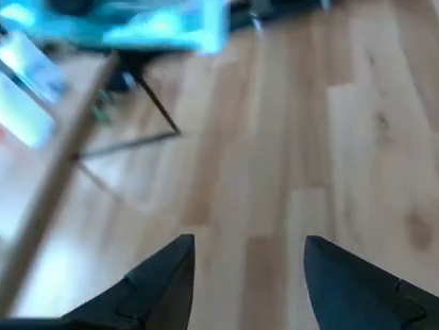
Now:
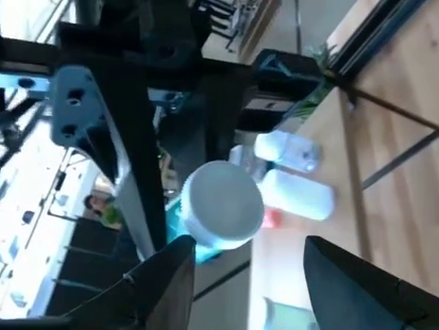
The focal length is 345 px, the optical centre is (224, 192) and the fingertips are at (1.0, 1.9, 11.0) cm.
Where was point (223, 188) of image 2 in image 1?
out of view
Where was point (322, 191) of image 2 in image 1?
[44, 120]
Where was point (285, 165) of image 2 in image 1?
[27, 85]
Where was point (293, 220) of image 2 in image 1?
[12, 143]
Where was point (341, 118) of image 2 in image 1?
[98, 72]
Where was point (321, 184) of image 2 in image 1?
[49, 116]
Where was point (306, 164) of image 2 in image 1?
[51, 97]
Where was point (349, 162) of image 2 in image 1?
[82, 108]
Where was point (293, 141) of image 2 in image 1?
[48, 68]
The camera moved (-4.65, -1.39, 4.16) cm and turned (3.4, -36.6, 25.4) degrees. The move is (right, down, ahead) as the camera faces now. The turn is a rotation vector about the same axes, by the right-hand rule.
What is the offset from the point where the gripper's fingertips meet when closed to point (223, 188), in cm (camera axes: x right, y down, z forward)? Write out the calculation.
In image 1: out of view, so can't triangulate
Depth ~ 11.1 cm
Right of the camera = (x - centre x) * depth / focal length = (223 - 224) * 11.1 / 345 = 0.0 cm
Down from the camera = (y - centre y) * depth / focal length = (188 - 192) * 11.1 / 345 = -0.1 cm
Offset = (right, down, depth) - fingertips = (0.0, -0.1, 11.1) - (1.0, 1.9, 11.0) = (-1.0, -2.0, 0.1) cm
Would closing now pinch that exact spot? no
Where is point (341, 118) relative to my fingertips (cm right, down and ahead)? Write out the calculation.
In image 1: (98, 72)
Lens distortion: small
Without the rotation = (98, 72) rotated by (-3.4, 36.6, -25.4) degrees = (287, 114)
Disparity in x = 287 - 341 = -54 px
Pixels from centre = 287 - 224 = 63 px
Depth = (focal length * move right - pixels from centre * move ahead) / disparity = (345 * (-4.65) - 63 * 4.16) / (-54) = (-1604.25 - 262.08) / (-54) = -1866.33 / (-54) = 34.6 cm
Right of the camera = (x - centre x) * depth / focal length = (341 - 224) * 34.6 / 345 = 11.7 cm
Down from the camera = (y - centre y) * depth / focal length = (118 - 192) * 34.6 / 345 = -7.4 cm
Offset = (right, down, depth) - fingertips = (11.7, -7.4, 34.6) - (1.0, 1.9, 11.0) = (10.7, -9.3, 23.6) cm
Would closing now pinch that exact spot? no
